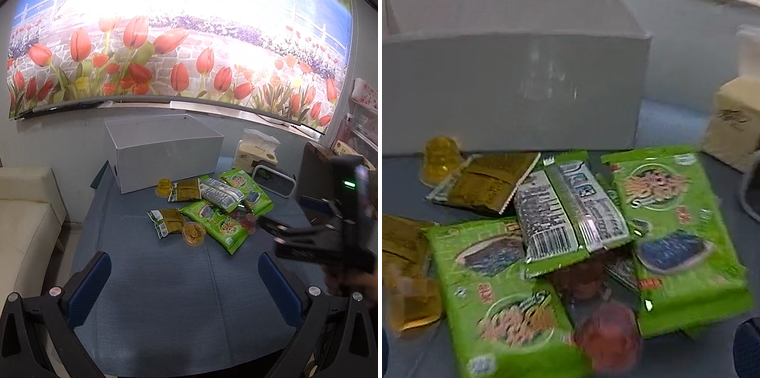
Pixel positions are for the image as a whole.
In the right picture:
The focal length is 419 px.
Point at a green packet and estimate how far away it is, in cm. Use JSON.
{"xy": [507, 298], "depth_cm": 26.0}
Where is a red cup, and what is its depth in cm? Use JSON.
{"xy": [609, 335], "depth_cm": 23.6}
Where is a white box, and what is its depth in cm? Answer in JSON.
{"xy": [490, 81], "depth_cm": 34.0}
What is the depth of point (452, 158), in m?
0.354
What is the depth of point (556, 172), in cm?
33.1
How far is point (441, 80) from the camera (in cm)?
33.4
